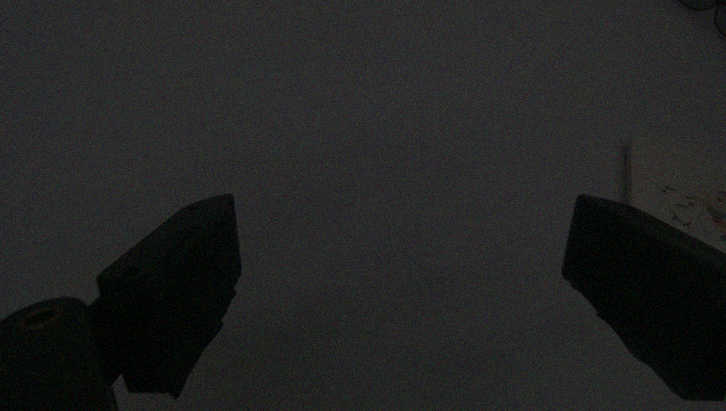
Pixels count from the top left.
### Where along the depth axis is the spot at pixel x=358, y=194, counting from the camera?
About 15.0 cm from the camera.

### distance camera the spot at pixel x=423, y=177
The spot at pixel x=423, y=177 sits about 15.6 cm away.

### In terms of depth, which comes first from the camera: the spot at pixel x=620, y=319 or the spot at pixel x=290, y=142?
The spot at pixel x=620, y=319.

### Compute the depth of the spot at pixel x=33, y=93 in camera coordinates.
17.0 cm, roughly.

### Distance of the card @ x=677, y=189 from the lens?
Its depth is about 15.4 cm.

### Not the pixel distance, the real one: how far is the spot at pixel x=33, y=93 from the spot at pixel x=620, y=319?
My estimate is 23.8 cm.

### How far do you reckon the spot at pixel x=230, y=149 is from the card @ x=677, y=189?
Straight line: 18.9 cm.

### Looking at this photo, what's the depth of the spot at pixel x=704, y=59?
I'd estimate 21.9 cm.

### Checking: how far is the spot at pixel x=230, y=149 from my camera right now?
Approximately 15.9 cm.

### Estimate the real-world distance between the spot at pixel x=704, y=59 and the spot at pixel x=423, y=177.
I get 20.2 cm.

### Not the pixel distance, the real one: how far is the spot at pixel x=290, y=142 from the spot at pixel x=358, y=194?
Just about 4.0 cm.

